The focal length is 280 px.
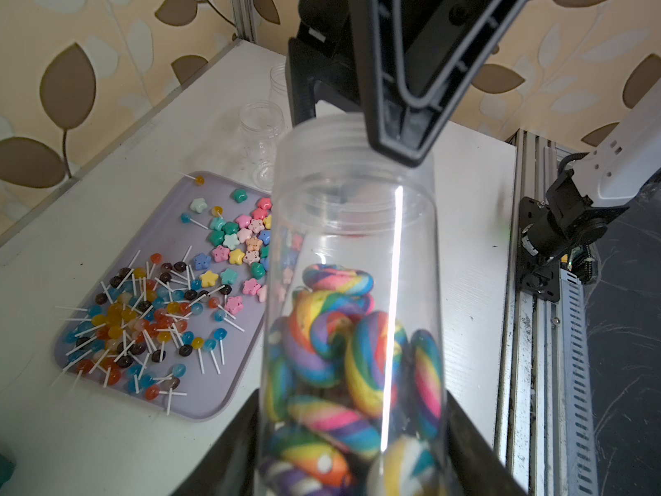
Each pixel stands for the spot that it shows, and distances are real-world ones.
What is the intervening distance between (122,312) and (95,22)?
418 millimetres

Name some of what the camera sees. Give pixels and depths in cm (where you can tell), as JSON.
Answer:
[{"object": "lilac tray", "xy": [209, 395], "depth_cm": 34.3}, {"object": "clear plastic jar", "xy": [351, 240]}]

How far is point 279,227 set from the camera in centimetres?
8.6

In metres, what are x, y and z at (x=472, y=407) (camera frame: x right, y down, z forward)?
(0.189, 0.197, 0.352)

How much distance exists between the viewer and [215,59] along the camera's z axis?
673 mm

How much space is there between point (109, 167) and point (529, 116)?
0.849 m

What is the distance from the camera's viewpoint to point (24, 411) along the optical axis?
33.0 cm

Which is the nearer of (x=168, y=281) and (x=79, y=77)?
(x=168, y=281)

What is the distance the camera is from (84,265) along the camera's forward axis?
40.9 cm

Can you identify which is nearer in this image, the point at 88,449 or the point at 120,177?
the point at 88,449

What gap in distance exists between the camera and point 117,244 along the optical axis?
427 millimetres

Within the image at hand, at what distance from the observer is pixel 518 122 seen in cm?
62.4

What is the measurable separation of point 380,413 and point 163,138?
60.2 cm

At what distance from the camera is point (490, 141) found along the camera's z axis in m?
0.600

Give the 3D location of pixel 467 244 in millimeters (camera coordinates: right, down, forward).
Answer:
(243, -6, 469)

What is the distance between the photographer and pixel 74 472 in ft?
1.009

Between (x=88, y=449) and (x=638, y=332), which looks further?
(x=638, y=332)

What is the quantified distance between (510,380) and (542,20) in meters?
0.595
